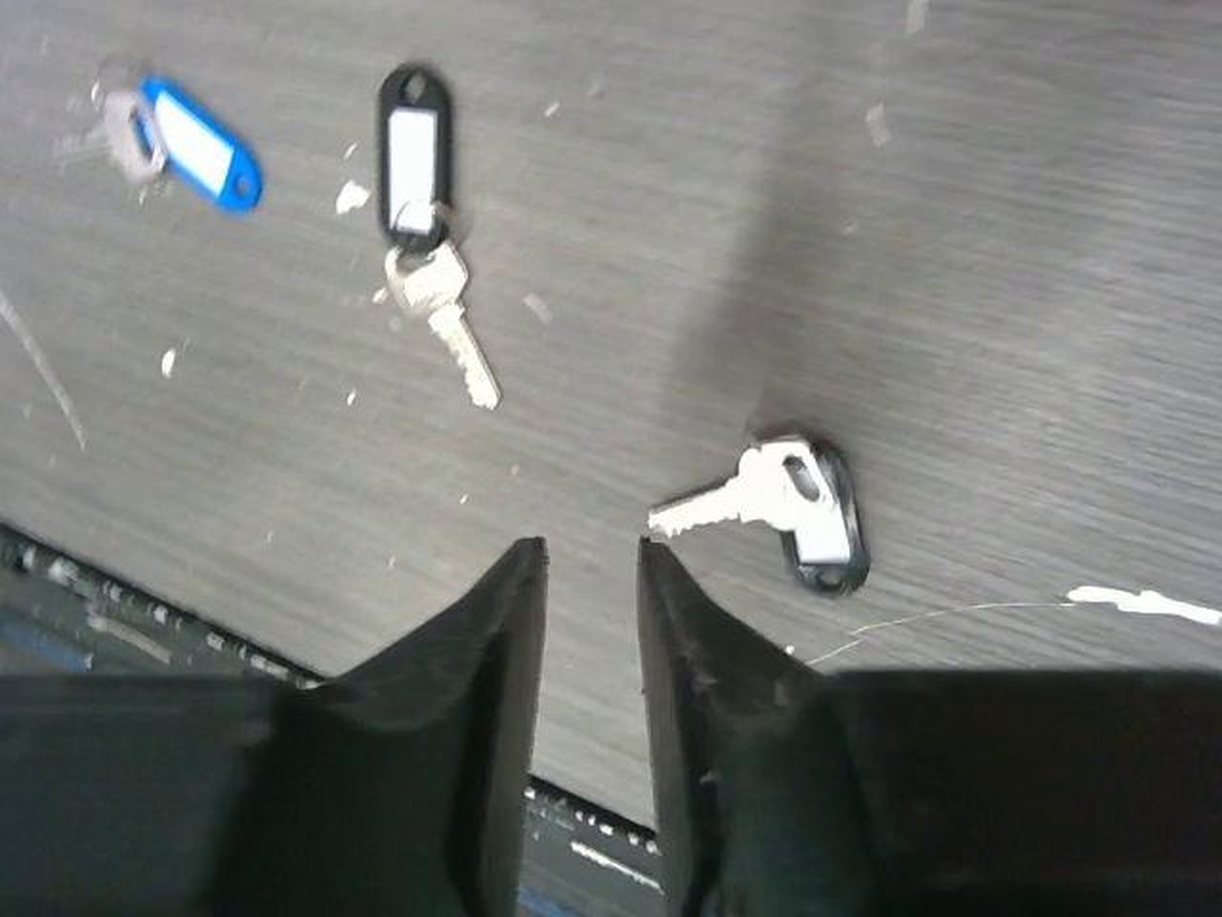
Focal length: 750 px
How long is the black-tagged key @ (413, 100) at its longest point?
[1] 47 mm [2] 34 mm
[1] 47 mm
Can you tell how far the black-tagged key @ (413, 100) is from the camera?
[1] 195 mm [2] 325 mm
[1] 195 mm
